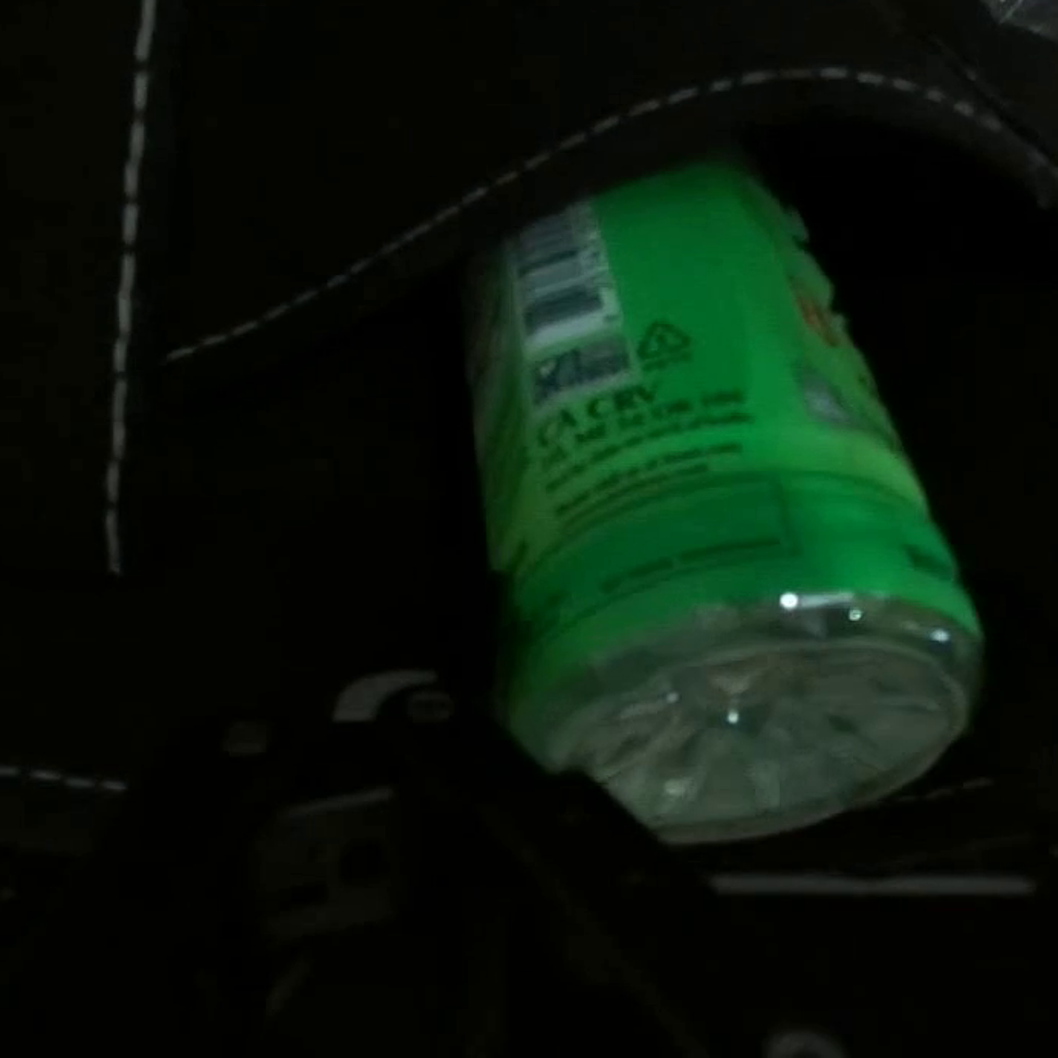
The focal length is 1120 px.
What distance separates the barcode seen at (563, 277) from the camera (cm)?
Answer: Roughly 17.8 centimetres from the viewpoint.
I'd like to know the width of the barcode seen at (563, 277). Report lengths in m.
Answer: It measures about 0.015 metres.
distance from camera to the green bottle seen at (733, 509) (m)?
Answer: It's about 0.141 metres away.
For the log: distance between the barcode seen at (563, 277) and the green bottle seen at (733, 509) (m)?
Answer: 0.056 metres
